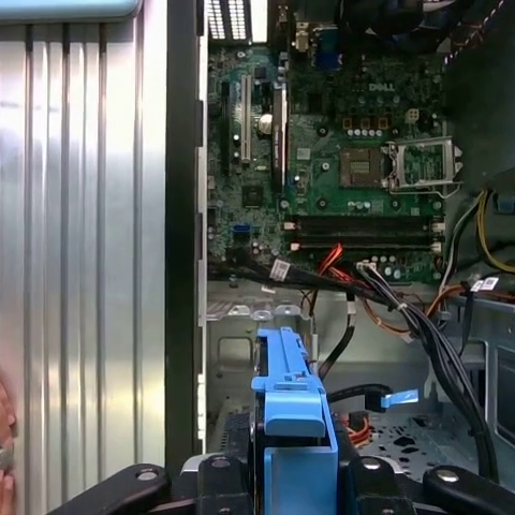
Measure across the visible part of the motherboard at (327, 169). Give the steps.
Real size ≈ 21.6 cm
Endpoints: (317, 266), (340, 54)
Apparent size = √((340 − 317)² + (266 − 54)²) = 213 px
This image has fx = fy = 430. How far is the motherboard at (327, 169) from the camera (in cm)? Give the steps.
Distance from the camera = focal length × real size ÷ apparent size = 430 × 21.6 ÷ 213 = 43.6 cm
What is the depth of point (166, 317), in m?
0.28
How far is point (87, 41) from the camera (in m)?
0.46
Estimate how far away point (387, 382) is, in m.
0.45
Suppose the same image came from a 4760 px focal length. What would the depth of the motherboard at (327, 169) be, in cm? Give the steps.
Distance from the camera = focal length × real size ÷ apparent size = 4760 × 21.6 ÷ 213 = 482.7 cm
